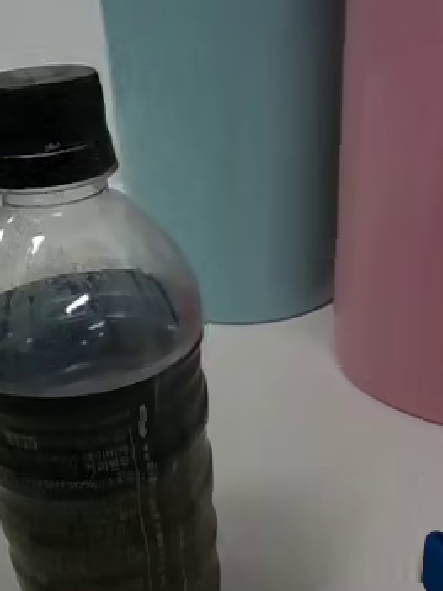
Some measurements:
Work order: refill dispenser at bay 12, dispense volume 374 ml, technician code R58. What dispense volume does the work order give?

374 ml

Along the viewing direction, how far away is the spot at (x=80, y=157)? Use cm.

15.1

Measure the spot at (x=110, y=216) to the spot at (x=253, y=265), straight line. Use cm.

23.9

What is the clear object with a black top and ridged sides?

A plastic bottle

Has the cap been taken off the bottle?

No, the cap is still on the bottle.

Which sits closer to the camera, the bottle @ (x=88, y=386) or the spot at (x=356, y=187), in this frame?

bottle @ (x=88, y=386)

What's the distance to the spot at (x=240, y=505) from the camera position? Use cm.

27.6

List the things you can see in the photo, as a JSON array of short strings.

["plastic drink bottle", "teal cylindrical object", "pink cylindrical object", "white surface", "dark blue object at the edge"]

